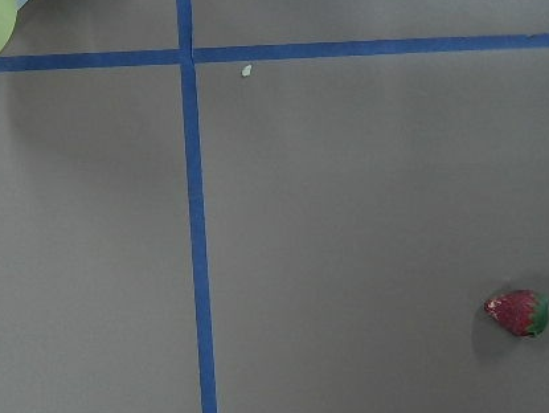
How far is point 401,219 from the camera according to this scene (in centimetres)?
42.3

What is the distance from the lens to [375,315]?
417 mm

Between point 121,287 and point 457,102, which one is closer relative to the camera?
point 121,287

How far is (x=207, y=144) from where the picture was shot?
0.407 m

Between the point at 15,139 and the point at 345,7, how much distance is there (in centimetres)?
23.6

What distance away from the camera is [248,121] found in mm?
412

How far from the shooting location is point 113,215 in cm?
39.5

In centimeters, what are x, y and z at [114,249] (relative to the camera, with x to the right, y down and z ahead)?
(-10.4, 2.8, 39.3)

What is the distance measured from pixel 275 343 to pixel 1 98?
0.240m

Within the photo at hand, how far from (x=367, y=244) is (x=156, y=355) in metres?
0.158

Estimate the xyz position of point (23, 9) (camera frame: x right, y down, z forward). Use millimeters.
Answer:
(-164, -128, 395)

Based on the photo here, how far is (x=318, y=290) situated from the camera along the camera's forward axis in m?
0.412

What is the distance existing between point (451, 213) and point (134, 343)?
22.9cm

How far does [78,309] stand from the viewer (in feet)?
1.271

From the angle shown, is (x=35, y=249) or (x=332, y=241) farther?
(x=332, y=241)

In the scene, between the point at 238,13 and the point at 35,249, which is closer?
the point at 35,249

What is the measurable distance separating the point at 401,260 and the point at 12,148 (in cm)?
26.7

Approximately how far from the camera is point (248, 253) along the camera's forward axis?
40.6cm

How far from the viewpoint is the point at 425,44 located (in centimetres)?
43.4

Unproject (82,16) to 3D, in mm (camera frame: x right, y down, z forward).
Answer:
(-126, -124, 400)

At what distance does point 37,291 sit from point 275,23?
0.776 ft
